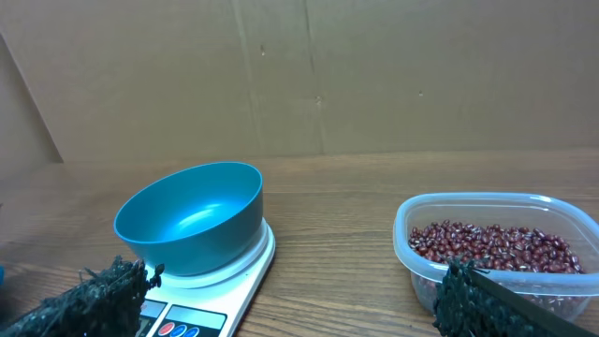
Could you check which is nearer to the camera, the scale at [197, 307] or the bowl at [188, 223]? the scale
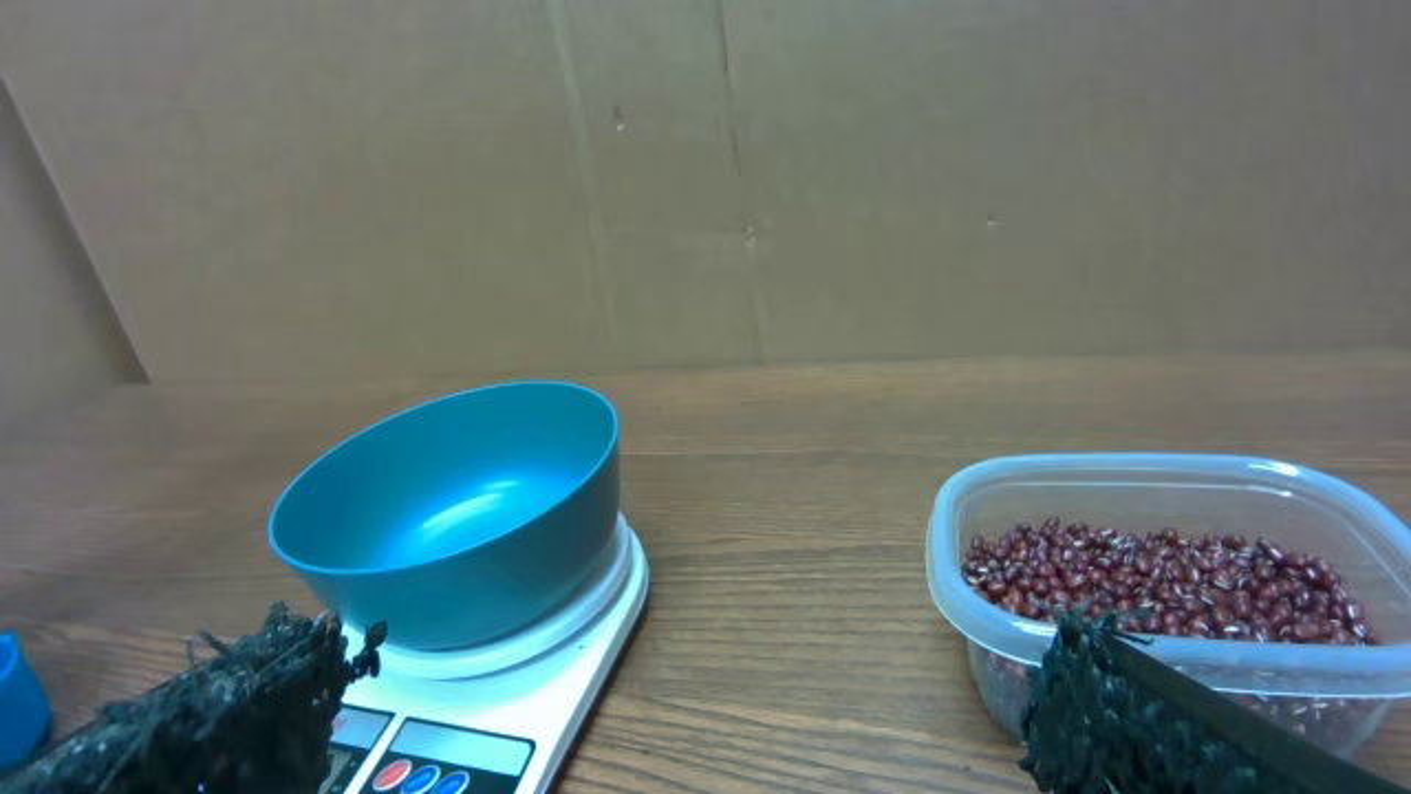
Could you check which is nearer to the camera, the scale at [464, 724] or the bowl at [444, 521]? the scale
